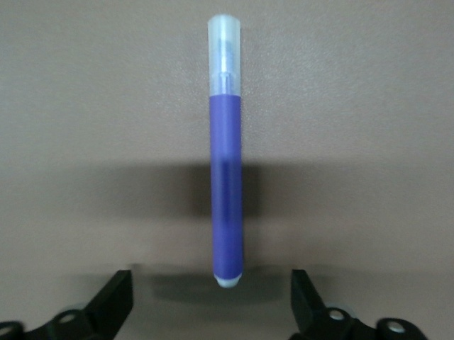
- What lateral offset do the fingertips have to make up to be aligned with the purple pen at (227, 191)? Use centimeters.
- The side-to-side move that centers the gripper on the purple pen at (227, 191) is 1.0 cm right.
